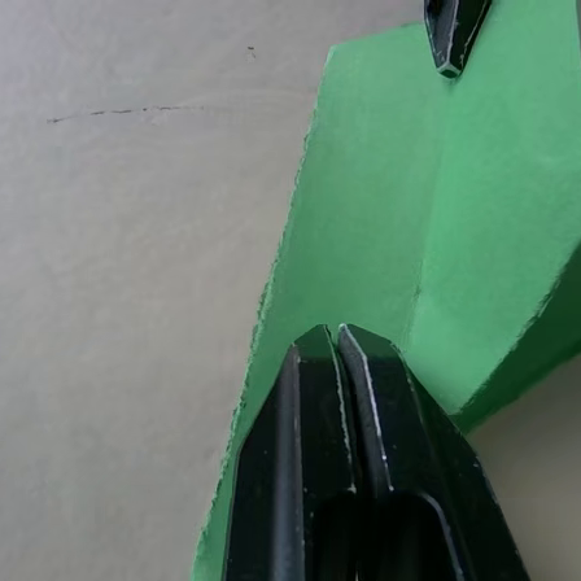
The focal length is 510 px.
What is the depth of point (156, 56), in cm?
14.6
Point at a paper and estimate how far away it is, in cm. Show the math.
Position in the image: (445, 201)
Edges: (270, 278), (571, 355)
Size in pixels = sqrt((571 - 270)^2 + (355 - 278)^2) = 311 px
True size ≈ 6.6 cm
Distance from the camera = focal length * true size / size in pixels = 510 * 6.6 / 311 = 10.8 cm
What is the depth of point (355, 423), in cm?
6.9
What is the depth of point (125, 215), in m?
0.12
